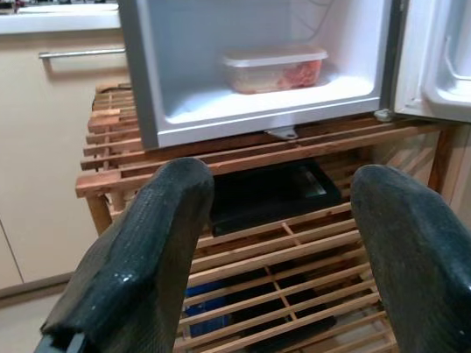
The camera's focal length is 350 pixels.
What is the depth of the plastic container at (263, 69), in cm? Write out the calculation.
True span: about 16.2 cm
Opposite edges: (227, 73), (321, 64)
Span in the image = sqrt((321 - 227)^2 + (73 - 64)^2) = 94 px
Distance = focal length * true span / span in the image = 350 * 16.2 / 94 = 60.3 cm
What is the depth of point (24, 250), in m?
0.911
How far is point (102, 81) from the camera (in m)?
0.806
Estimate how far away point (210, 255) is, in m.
0.576
